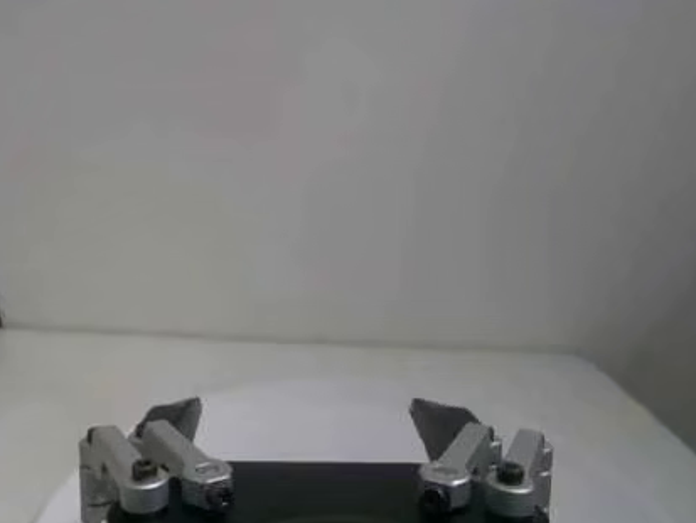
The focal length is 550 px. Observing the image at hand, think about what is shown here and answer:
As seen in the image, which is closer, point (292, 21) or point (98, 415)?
point (98, 415)

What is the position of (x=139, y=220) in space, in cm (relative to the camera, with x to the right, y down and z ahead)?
(-21.8, -4.3, 55.5)

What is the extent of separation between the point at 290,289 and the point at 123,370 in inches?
7.26

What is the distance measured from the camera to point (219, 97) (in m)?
0.529

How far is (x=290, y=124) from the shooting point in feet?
1.754

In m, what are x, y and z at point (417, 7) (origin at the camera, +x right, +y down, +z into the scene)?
(0.060, -0.228, 0.512)

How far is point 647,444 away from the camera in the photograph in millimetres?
420

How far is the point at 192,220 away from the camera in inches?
21.85

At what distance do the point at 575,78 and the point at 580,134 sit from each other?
50mm

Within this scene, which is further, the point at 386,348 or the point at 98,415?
the point at 386,348

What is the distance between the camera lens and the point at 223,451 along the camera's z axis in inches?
13.69

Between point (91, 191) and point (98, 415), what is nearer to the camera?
point (98, 415)

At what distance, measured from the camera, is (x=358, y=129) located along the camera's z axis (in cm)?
53.7

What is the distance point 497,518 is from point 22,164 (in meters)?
0.572

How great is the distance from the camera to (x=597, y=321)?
1.929 feet

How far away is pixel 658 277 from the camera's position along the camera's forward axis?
57.7 cm

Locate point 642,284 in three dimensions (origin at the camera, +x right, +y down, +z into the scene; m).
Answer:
(0.288, 0.023, 0.579)

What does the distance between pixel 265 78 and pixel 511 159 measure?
24.6 cm

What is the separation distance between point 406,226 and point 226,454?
0.979ft

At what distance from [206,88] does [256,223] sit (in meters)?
0.139

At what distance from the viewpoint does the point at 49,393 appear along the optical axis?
43.8 centimetres
